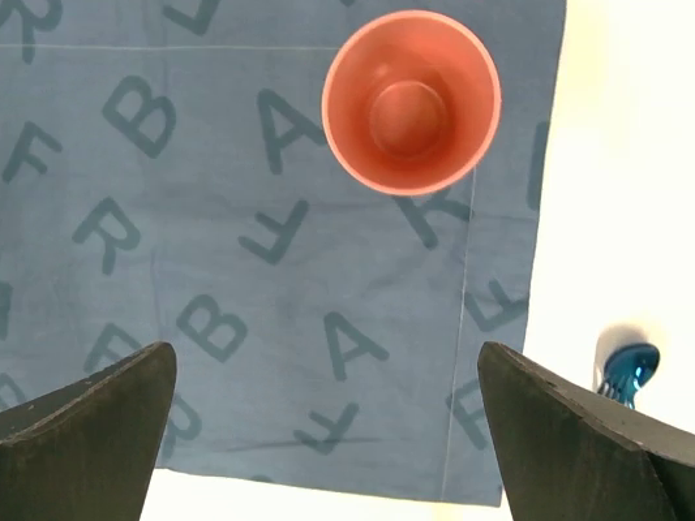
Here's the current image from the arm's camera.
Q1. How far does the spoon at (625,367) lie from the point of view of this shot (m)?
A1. about 0.377 metres

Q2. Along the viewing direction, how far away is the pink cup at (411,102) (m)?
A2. about 0.373 metres

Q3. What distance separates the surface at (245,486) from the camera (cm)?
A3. about 45.8 centimetres

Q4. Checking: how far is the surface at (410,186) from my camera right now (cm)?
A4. about 27.5 centimetres

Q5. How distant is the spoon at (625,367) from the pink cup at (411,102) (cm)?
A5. about 25.1 centimetres

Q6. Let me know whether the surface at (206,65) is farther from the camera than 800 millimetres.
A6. no

